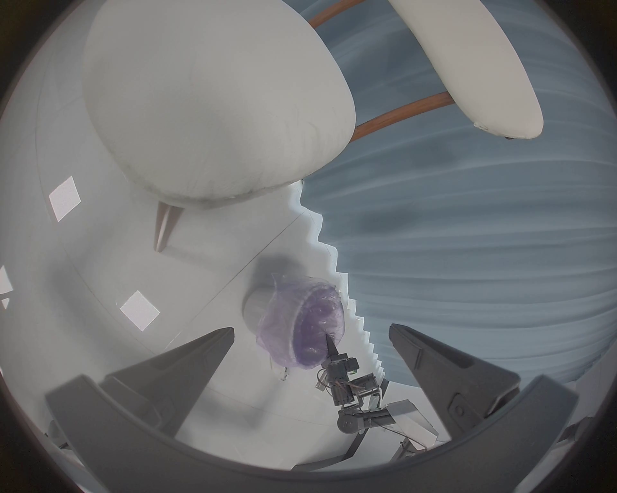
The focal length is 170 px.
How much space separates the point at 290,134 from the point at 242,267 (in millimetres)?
506

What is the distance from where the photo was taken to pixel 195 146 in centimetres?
6.4

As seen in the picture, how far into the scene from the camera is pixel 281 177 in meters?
0.117

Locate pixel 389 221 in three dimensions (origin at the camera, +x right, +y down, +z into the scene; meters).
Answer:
(0.307, -0.095, 0.582)

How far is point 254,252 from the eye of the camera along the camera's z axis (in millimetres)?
584

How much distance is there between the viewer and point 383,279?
2.656ft

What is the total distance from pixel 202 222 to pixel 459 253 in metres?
0.903

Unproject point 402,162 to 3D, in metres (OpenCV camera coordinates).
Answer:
(0.287, -0.258, 0.430)

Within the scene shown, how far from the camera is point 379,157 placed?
0.483m

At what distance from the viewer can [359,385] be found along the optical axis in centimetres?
31.9

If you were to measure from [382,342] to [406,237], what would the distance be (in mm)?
1041

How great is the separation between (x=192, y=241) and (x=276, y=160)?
1.484 ft

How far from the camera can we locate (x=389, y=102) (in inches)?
13.70

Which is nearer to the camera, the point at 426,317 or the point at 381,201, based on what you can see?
the point at 381,201

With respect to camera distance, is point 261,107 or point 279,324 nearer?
point 261,107

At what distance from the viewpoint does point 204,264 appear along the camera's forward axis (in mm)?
450

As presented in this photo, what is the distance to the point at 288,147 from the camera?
0.357 ft

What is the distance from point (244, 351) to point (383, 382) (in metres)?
2.116

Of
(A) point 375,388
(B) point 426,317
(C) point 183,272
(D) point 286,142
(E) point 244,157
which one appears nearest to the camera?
(E) point 244,157

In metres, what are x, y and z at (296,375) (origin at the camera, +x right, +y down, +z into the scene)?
(-0.055, 0.610, 0.669)

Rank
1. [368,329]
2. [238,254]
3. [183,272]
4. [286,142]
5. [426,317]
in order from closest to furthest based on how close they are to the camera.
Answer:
[286,142], [183,272], [238,254], [426,317], [368,329]

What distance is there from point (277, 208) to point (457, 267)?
0.760 metres

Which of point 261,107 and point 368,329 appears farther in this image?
point 368,329
